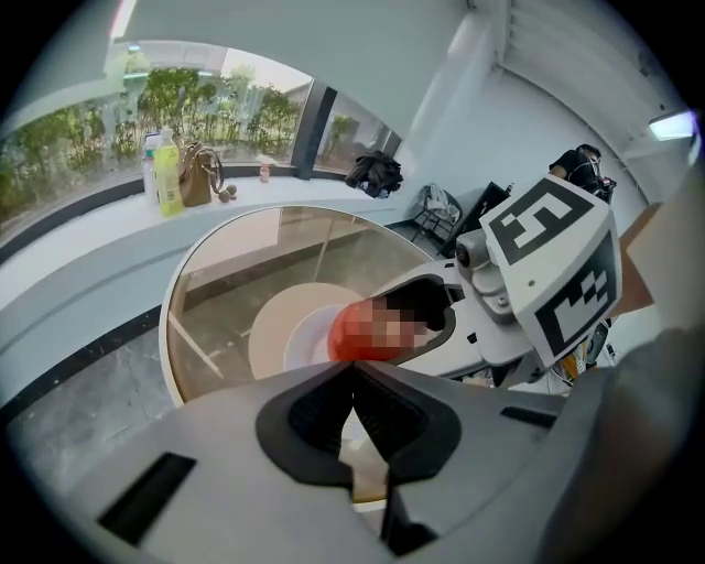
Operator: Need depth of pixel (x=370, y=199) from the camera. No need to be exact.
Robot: 43 inches
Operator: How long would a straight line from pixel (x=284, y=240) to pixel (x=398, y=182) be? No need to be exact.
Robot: 53 inches
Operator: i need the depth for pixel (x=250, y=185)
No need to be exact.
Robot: 23 inches
